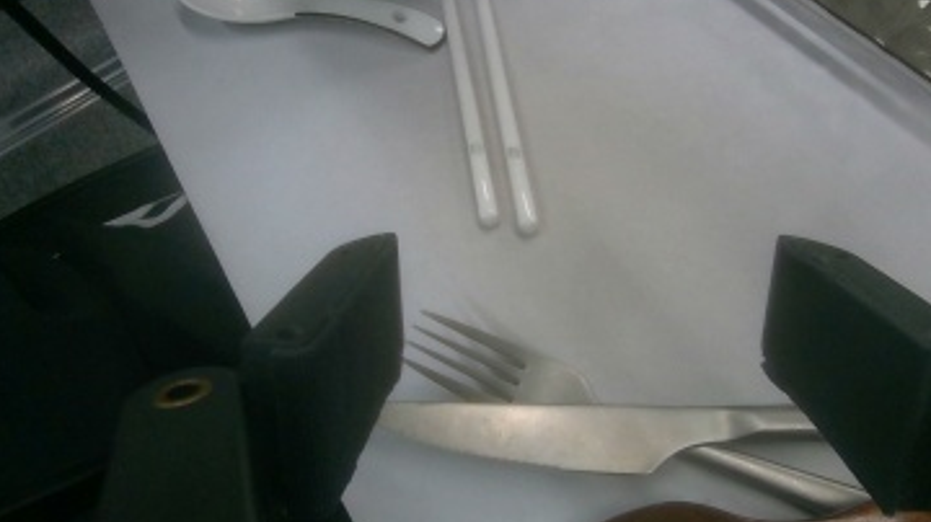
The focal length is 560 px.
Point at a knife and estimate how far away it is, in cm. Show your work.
Position in the image: (583, 438)
Edge pixels: (596, 471), (597, 407)
Span in the image = sqrt((597 - 596)**2 + (471 - 407)**2) = 64 px
Real span ~ 1.9 cm
Distance = focal length * real span / span in the image = 560 * 1.9 / 64 = 16.6 cm
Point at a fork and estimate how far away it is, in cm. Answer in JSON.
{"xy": [518, 375], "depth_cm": 18.5}
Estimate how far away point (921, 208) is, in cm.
20.3
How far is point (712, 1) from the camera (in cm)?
25.2
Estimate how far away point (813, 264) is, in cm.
8.6
